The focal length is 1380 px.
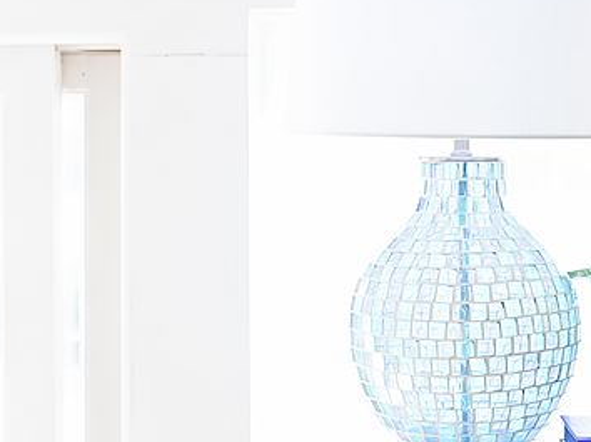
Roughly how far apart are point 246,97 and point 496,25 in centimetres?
43

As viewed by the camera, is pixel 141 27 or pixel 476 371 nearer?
pixel 476 371

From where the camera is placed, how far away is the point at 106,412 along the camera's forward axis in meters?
1.59

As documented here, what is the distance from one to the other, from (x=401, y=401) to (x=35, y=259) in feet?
1.63

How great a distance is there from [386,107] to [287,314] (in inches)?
19.3

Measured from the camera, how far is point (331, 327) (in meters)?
1.59

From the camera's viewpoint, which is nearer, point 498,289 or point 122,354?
point 498,289

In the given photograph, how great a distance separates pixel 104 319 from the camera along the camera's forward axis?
62.5 inches

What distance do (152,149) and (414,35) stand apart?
45 centimetres

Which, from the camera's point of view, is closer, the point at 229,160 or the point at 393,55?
the point at 393,55

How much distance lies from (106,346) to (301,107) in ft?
1.61

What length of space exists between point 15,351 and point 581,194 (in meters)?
0.67

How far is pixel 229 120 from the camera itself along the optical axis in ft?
4.92

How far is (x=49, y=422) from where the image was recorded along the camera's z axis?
1.57 m

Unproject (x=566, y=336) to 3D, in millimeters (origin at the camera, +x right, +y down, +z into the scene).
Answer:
(254, 108, 1279)

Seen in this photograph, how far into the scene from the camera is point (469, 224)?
4.23ft

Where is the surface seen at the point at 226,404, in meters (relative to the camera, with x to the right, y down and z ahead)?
(-0.07, 0.20, 1.51)

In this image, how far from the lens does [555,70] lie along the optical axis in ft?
3.74

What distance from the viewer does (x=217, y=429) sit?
1512mm

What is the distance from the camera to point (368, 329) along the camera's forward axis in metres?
1.28

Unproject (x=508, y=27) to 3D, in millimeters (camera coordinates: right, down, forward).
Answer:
(177, -161, 1135)
